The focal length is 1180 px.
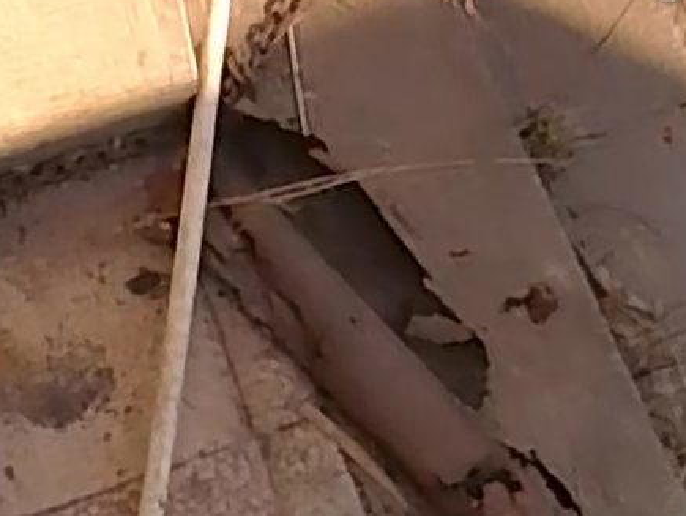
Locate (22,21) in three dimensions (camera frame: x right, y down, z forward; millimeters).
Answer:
(-290, -215, 1052)

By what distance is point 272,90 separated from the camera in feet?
4.503

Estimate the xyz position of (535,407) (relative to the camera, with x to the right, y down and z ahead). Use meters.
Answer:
(0.200, 0.156, 1.253)

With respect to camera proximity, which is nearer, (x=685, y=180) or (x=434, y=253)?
(x=434, y=253)

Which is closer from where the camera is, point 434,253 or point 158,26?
point 158,26

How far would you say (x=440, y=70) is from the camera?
1.388m

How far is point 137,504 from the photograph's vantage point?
1199 mm

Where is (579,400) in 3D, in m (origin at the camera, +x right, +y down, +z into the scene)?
(0.249, 0.150, 1.273)

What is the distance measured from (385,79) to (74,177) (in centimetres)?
37.7

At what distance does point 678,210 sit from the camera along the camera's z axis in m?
1.534

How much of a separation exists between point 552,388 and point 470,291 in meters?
0.135

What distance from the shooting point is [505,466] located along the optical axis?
1191mm

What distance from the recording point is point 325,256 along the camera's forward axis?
125.6cm

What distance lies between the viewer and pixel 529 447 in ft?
4.003

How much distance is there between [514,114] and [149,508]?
60.7 cm

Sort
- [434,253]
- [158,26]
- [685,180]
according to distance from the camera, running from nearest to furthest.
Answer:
[158,26] → [434,253] → [685,180]

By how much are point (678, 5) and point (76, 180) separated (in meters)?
0.922

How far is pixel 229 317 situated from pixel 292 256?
96mm

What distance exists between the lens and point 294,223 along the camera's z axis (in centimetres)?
126.9

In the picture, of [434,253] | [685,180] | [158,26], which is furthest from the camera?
[685,180]

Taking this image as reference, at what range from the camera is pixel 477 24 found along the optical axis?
1.386 m

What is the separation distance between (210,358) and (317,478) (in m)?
0.171
